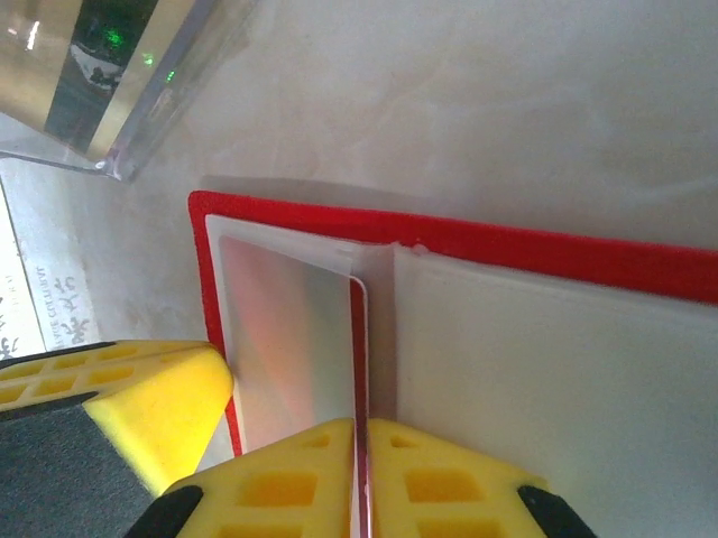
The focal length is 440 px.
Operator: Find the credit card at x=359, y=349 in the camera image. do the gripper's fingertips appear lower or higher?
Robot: lower
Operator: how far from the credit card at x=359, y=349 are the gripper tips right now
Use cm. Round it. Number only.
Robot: 2
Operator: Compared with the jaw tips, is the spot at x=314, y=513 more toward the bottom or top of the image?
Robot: bottom
